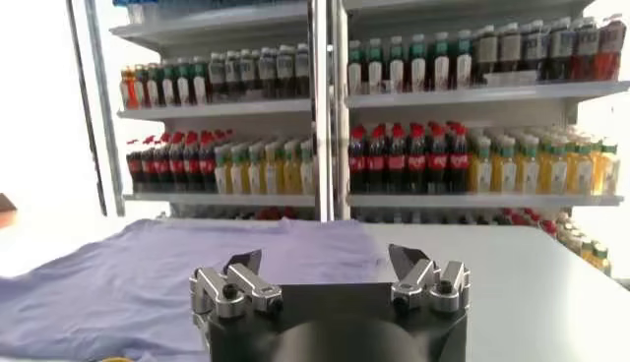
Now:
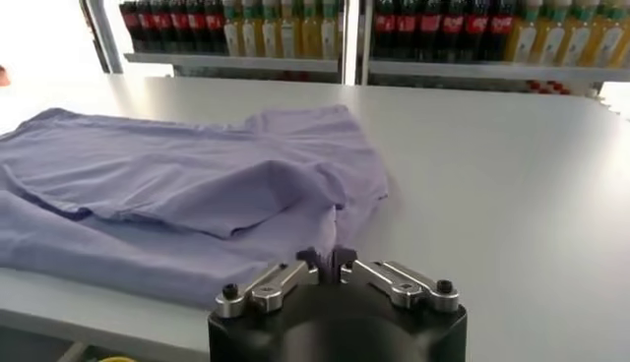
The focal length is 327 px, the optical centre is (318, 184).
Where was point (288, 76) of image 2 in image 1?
[274, 209]
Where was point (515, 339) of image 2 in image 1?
out of view
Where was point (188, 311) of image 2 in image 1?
out of view
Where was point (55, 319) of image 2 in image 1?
out of view
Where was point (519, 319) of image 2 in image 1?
out of view
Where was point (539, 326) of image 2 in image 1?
out of view
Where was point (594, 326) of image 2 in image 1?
out of view
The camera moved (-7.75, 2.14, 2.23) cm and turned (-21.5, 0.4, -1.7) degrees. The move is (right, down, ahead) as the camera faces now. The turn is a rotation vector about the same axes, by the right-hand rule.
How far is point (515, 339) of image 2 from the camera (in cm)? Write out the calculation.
Same point in image 1: out of view, so can't triangulate
Estimated depth: about 22.2 cm
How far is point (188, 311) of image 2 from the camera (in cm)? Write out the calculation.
Same point in image 1: out of view, so can't triangulate
Estimated depth: about 25.0 cm
